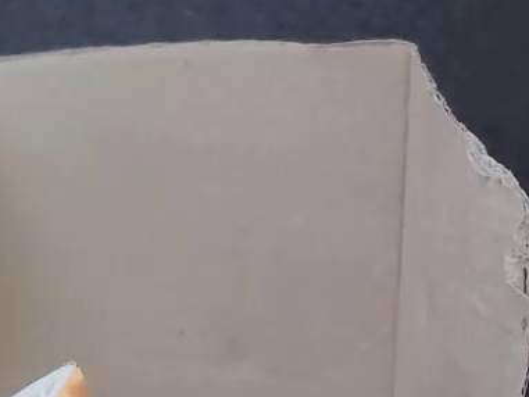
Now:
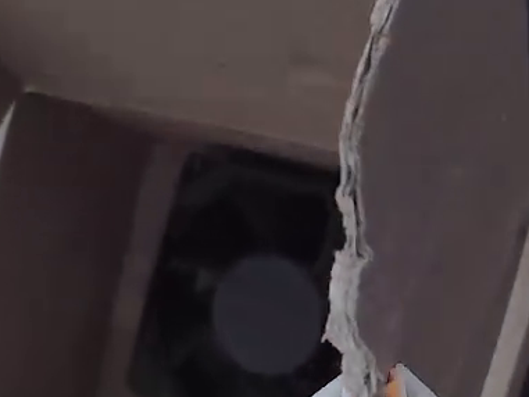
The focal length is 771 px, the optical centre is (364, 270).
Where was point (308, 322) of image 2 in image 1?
out of view
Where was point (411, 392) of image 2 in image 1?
out of view
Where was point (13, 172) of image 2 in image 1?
out of view
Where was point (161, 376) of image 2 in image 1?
out of view
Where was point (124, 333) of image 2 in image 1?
out of view
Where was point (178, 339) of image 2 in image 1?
out of view
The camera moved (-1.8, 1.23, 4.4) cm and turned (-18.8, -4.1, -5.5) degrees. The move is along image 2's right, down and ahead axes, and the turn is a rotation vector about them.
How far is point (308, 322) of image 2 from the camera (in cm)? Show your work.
In image 1: out of view, so can't triangulate
Depth by eye ≈ 24.8 cm
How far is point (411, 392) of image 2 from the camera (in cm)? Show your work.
In image 1: out of view, so can't triangulate
Depth by eye ≈ 13.0 cm
